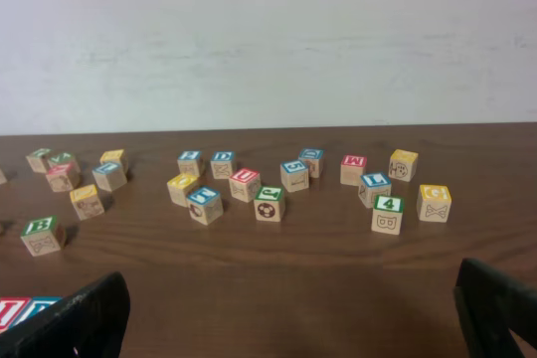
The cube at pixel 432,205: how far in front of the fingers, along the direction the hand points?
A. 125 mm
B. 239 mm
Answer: B
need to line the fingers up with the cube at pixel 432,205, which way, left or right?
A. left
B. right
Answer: B
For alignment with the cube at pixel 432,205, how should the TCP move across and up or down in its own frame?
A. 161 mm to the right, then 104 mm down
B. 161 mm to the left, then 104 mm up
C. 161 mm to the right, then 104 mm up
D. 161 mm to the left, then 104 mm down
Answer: A
